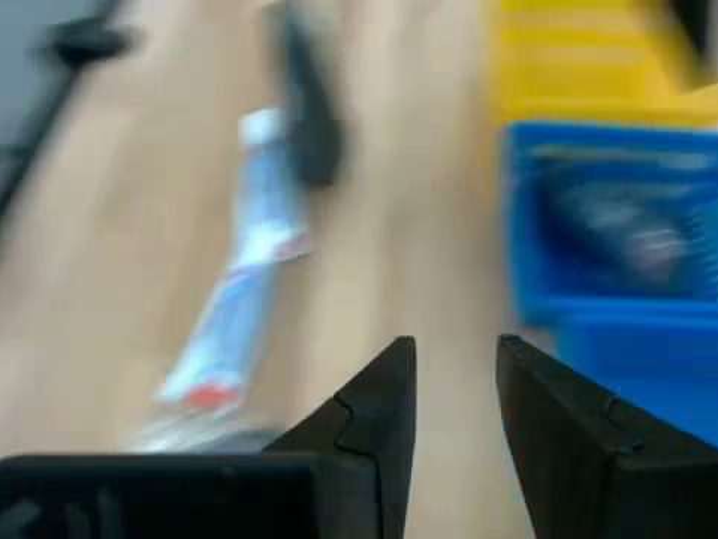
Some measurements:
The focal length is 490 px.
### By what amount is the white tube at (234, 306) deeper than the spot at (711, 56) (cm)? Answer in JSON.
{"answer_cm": 7.4}

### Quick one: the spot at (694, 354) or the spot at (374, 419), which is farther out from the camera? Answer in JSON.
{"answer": "spot at (694, 354)"}

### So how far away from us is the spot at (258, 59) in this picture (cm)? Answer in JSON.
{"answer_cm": 37.0}

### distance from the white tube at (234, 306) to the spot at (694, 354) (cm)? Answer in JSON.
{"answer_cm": 23.3}

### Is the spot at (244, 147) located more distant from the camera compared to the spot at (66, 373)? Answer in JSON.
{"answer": true}

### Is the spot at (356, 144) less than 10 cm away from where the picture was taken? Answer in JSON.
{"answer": false}

